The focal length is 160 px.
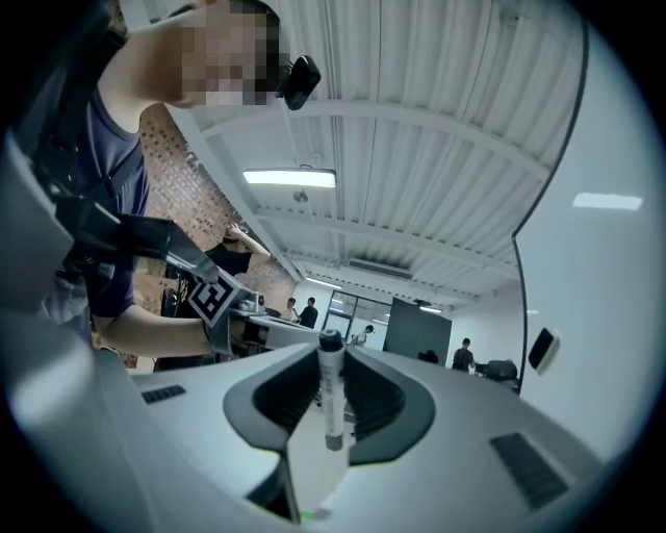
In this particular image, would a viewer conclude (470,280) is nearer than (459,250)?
No

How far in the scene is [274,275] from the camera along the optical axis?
4.220m

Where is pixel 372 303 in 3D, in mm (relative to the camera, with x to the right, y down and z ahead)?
(1157, 1180, 4426)

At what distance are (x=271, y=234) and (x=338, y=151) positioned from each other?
2.631 m

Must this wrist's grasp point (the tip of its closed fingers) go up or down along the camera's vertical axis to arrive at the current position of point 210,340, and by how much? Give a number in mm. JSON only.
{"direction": "down", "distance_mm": 50}

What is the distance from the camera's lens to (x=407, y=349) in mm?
1458

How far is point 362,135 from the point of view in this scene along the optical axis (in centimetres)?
133.6

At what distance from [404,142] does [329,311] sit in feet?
13.864

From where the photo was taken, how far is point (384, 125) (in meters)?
1.176

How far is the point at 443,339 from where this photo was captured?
1.726 metres

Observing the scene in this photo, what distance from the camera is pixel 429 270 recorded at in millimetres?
3246

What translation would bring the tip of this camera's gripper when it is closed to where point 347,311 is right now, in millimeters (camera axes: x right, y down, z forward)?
(441, 1385, 4393)

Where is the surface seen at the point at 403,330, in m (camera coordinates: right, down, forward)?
(0.740, 0.705, 1.485)

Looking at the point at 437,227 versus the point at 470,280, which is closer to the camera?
the point at 437,227

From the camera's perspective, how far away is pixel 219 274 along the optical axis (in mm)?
189

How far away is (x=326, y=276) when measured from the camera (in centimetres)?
465.2

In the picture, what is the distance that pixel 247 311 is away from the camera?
196mm

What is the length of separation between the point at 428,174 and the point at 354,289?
3.553 metres

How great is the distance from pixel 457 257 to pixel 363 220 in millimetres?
1730

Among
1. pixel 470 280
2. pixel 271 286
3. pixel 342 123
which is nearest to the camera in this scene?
pixel 342 123

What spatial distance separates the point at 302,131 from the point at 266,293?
3.731 m

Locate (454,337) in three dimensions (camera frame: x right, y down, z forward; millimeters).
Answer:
(3782, 2323, 3886)

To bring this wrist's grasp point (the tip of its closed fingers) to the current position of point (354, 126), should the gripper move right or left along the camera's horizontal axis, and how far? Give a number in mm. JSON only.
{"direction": "right", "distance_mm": 227}

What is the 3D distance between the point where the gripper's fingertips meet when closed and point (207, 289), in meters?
0.184

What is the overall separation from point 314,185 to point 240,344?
169.3cm

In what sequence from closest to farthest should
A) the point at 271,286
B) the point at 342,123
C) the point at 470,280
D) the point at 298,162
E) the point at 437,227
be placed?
1. the point at 342,123
2. the point at 298,162
3. the point at 437,227
4. the point at 470,280
5. the point at 271,286

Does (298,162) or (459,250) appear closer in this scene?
(298,162)
